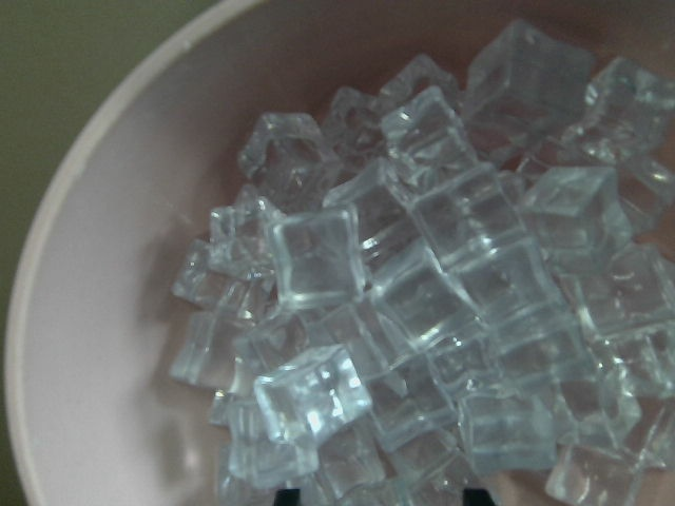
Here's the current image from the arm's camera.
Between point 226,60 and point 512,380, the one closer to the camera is point 226,60.
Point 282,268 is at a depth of 135 millimetres.
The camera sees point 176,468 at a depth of 158 millimetres.
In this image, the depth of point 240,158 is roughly 149 millimetres.
